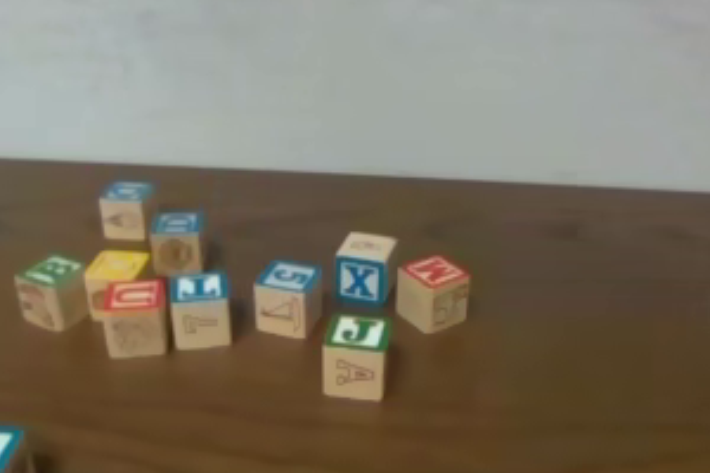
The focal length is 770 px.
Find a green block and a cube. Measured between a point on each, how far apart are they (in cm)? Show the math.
Green block: at (363, 334), depth ≈ 37.8 cm
Cube: at (431, 277), depth ≈ 42.5 cm
Offset in the image plane ≈ 4.8 cm
Depth offset = 42.5 - 37.8 = 4.7 cm
Straight-line distance = √(offset in the image plane² + depth offset²) = √(4.8² + 4.7²) = 6.7 cm
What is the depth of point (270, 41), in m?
0.58
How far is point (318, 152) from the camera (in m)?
0.62
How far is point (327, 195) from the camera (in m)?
0.59
